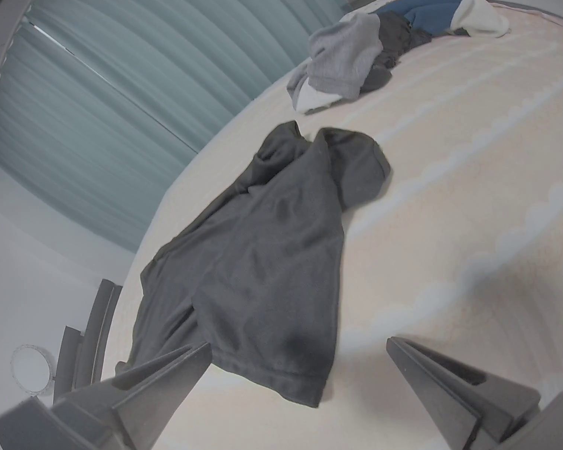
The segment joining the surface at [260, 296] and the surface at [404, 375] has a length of 11.5 centimeters.
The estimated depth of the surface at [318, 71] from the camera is 24.4 centimeters.
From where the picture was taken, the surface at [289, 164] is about 19.2 centimeters away.
